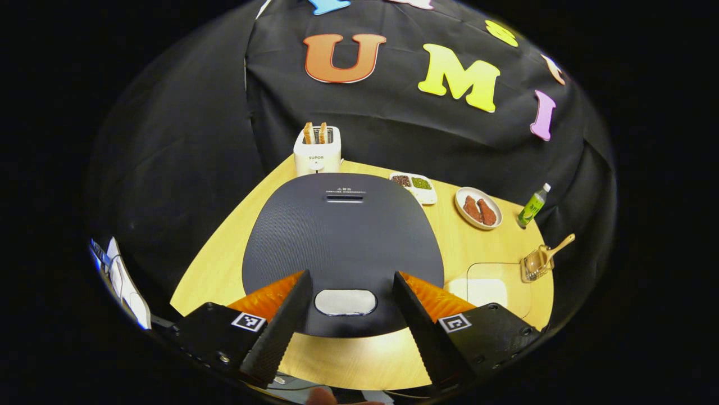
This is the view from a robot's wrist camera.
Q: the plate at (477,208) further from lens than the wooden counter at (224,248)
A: yes
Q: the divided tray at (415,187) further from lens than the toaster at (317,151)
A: yes
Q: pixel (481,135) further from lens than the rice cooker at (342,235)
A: yes
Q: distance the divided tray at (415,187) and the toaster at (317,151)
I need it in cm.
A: About 31.5 cm, straight-line.
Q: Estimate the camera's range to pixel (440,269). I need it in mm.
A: 163 mm or so.
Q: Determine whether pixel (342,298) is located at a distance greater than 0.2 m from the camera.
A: no
